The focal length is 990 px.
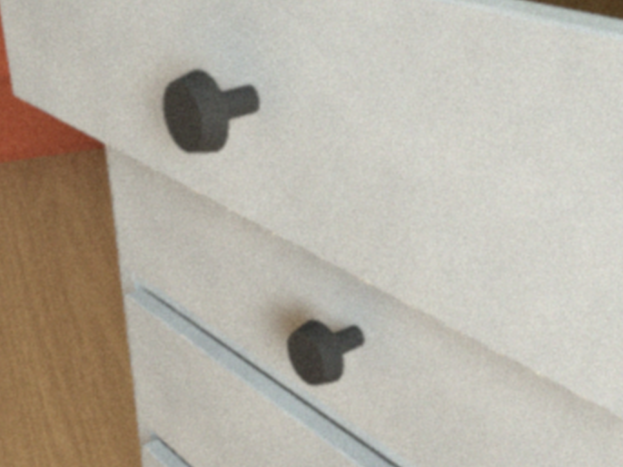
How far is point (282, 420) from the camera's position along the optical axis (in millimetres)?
486

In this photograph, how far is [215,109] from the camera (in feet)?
1.037

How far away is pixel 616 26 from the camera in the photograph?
9.13 inches

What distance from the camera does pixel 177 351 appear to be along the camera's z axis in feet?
1.827

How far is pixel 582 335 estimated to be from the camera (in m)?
0.256

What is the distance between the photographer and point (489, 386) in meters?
0.363

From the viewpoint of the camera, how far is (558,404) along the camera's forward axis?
0.339 meters

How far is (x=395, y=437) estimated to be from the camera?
41.7cm
